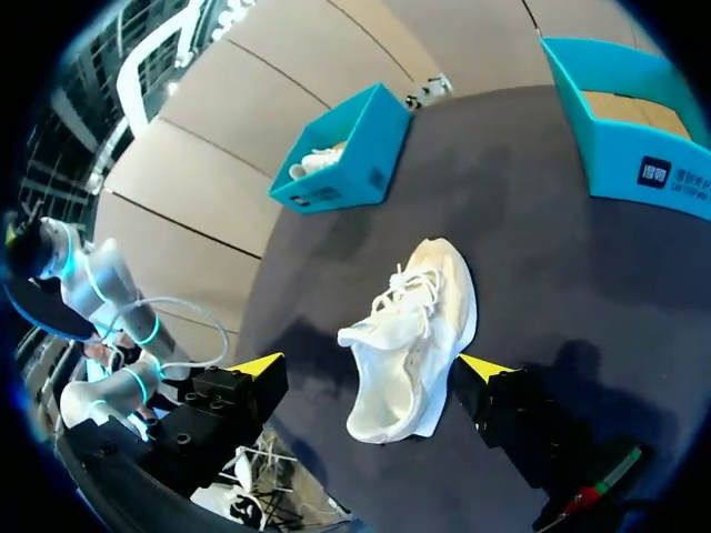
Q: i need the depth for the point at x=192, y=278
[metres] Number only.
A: 1.312
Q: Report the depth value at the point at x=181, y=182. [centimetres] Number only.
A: 110.8
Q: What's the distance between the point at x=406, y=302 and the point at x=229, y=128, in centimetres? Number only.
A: 194.8
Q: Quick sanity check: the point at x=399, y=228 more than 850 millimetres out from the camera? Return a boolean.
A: false
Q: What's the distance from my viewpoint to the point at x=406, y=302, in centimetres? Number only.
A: 26.1
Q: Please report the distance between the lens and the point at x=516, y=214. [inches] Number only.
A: 11.6
